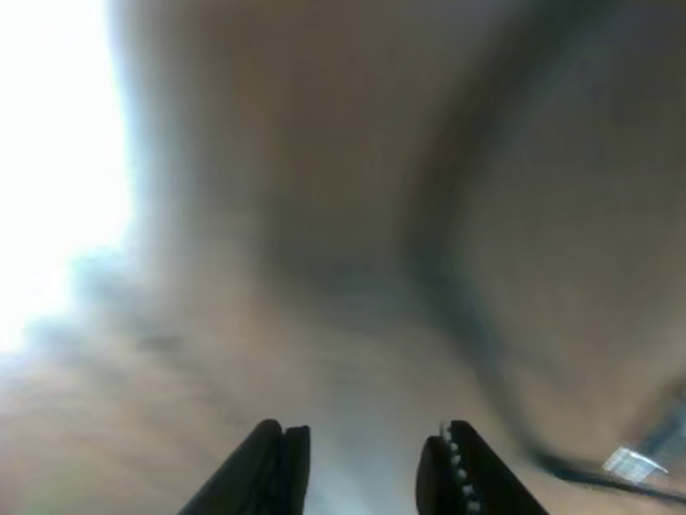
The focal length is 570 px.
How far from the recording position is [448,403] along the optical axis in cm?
15.5

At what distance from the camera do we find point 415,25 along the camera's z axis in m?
0.094

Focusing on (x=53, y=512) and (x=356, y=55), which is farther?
(x=53, y=512)

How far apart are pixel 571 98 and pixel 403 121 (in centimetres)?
3.5

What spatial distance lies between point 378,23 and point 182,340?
7.4 cm

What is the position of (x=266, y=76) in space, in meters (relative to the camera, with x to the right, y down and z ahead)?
(-0.012, -0.030, 0.093)

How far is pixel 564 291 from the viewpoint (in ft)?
0.458

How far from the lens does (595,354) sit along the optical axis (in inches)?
6.23

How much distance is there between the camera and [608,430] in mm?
183

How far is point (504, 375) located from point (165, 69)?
114 mm

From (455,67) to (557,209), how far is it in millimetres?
43

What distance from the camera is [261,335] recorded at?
0.125 meters

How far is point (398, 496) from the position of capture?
0.574 feet

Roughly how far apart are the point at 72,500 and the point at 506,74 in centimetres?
13.9

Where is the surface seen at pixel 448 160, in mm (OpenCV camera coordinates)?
(21, -19, 110)

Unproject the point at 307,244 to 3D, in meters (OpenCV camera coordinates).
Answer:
(-0.007, -0.003, 0.114)

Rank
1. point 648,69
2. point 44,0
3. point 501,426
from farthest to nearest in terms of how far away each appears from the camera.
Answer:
point 501,426, point 648,69, point 44,0

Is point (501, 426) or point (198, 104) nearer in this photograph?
point (198, 104)

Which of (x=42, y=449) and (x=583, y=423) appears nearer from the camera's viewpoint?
(x=42, y=449)

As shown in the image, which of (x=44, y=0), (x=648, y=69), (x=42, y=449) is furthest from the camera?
(x=42, y=449)

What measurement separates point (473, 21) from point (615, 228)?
65mm

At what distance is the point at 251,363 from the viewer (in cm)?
12.9

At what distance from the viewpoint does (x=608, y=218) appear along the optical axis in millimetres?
129
